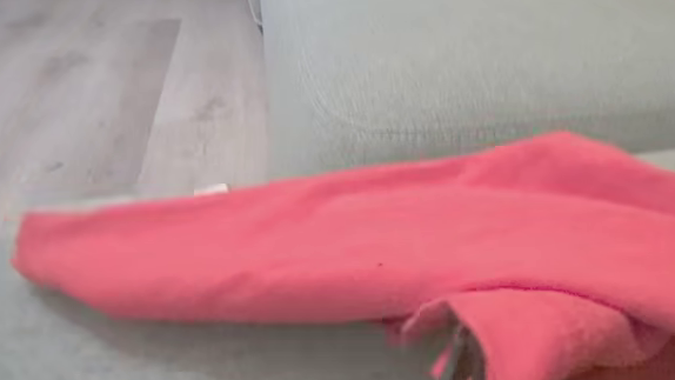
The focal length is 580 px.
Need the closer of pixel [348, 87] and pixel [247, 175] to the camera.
pixel [348, 87]
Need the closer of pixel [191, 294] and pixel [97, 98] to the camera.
pixel [191, 294]
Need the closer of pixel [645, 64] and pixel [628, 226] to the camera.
pixel [628, 226]
